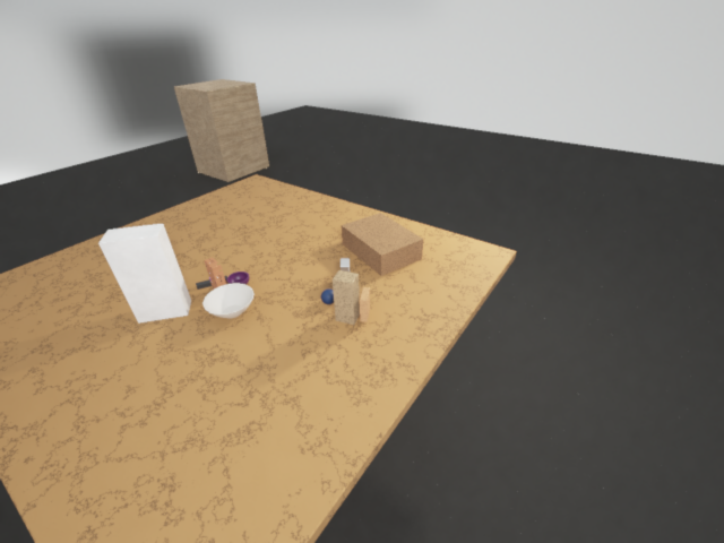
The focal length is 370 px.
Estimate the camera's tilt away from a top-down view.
55°
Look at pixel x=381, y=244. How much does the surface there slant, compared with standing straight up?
90°
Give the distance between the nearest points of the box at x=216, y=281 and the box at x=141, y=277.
60 mm
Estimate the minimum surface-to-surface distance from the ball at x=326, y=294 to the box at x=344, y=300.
25 mm
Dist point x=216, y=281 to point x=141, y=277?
162 mm
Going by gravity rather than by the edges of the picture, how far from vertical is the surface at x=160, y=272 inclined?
0°
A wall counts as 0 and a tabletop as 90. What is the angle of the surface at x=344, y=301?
0°
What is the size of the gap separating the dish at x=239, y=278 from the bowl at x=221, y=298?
38 mm
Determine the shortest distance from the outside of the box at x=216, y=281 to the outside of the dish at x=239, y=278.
14 mm
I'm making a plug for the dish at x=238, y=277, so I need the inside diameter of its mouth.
50 mm
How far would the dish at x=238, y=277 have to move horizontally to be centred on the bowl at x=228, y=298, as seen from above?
119 mm
